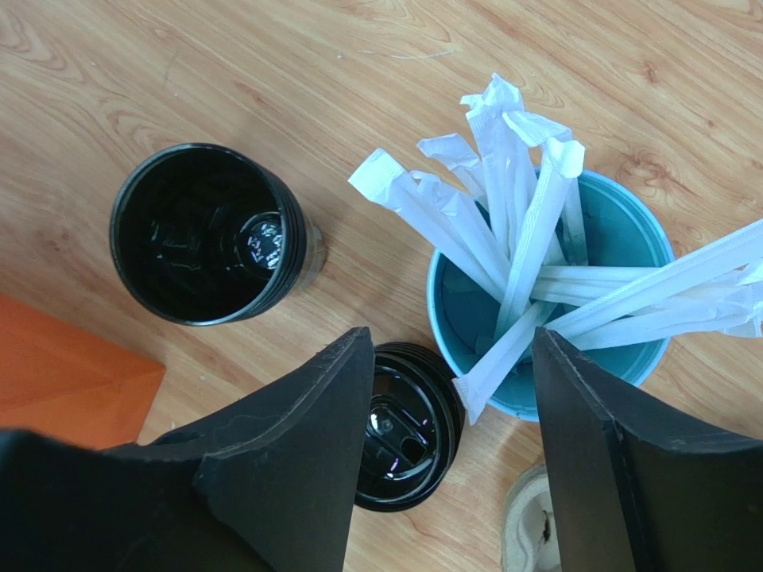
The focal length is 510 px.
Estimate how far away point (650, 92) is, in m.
0.366
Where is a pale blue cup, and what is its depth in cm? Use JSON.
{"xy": [627, 239], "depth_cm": 24.2}
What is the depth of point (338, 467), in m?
0.109
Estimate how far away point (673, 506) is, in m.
0.055
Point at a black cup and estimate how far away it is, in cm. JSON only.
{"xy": [217, 245], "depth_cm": 31.3}
